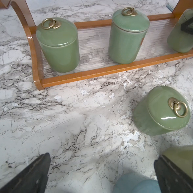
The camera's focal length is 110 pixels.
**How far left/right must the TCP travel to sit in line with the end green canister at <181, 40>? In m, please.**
0.209 m to the right to line up with the end green canister at <181, 40>.

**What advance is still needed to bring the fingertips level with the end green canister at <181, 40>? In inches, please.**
10.1 in.

